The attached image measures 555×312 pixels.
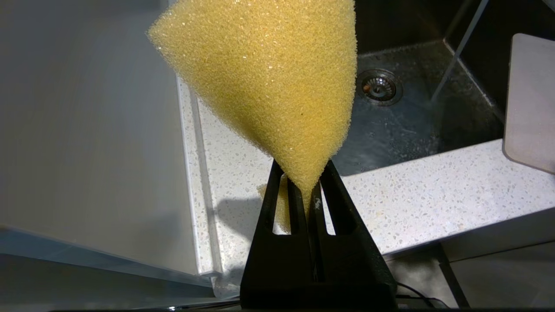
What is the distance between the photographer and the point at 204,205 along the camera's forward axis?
0.975ft

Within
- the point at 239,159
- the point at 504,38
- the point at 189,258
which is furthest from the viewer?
the point at 504,38

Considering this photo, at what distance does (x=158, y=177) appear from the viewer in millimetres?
214

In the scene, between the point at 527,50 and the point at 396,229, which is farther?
the point at 527,50

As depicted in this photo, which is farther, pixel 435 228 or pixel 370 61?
pixel 370 61

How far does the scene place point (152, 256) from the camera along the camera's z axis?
0.178 metres

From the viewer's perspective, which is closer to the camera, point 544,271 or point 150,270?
point 150,270

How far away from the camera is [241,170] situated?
357 millimetres

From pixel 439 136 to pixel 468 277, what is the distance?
62.6 cm

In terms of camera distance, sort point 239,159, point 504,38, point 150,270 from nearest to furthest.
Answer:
point 150,270 < point 239,159 < point 504,38

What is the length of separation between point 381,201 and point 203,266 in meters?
0.214

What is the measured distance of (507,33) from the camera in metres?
0.600

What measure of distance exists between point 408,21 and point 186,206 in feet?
2.290

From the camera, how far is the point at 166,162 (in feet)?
0.796

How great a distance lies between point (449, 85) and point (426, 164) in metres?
0.455

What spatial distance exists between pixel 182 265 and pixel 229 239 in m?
0.099

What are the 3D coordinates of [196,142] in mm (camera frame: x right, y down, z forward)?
(-94, -19, 325)

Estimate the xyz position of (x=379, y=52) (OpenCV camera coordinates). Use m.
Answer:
(0.272, -0.283, 0.745)

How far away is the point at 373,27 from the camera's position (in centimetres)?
67.7

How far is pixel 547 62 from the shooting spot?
0.437 meters

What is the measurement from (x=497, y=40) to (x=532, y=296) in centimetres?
66.3

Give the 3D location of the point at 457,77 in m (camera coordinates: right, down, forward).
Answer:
(0.454, -0.206, 0.703)

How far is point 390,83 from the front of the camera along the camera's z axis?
0.701 meters
